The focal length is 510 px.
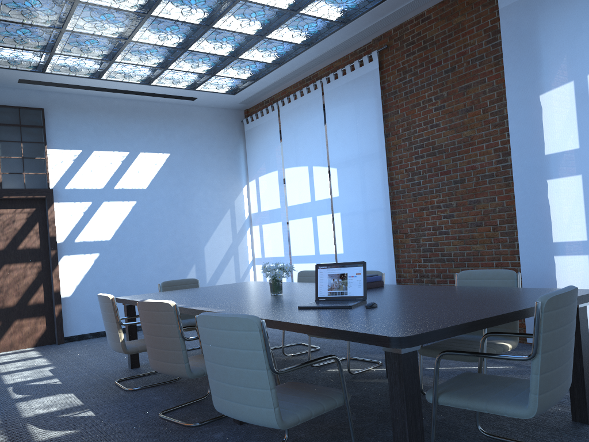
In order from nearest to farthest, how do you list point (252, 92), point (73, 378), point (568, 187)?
1. point (568, 187)
2. point (73, 378)
3. point (252, 92)

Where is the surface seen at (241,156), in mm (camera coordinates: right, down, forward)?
(-1046, -1672, 10019)

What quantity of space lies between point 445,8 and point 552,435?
16.2 ft

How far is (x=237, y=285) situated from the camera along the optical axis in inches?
249

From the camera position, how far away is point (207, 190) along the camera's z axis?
31.4 ft

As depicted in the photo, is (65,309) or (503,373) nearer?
(503,373)

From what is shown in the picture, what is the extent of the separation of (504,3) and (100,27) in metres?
4.57

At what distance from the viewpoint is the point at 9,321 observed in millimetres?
7694

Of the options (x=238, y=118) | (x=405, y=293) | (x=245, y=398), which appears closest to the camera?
(x=245, y=398)

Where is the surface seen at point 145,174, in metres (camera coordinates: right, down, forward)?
(-2.61, -1.18, 8.93)

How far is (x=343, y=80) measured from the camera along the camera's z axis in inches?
295

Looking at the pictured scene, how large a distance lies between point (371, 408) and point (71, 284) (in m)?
6.07

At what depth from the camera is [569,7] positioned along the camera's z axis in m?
4.79

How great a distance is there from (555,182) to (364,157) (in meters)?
2.78

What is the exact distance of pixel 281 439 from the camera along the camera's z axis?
10.7ft

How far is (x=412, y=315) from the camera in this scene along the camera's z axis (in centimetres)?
274

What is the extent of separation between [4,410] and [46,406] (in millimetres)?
365

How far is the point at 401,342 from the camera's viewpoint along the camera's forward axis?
217cm

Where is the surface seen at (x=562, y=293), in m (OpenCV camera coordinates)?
(1.25, 0.24, 2.38)

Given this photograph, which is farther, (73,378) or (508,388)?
(73,378)

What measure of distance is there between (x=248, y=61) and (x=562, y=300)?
6258mm

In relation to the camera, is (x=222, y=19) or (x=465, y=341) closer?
(x=465, y=341)

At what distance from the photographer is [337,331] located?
2.49 metres
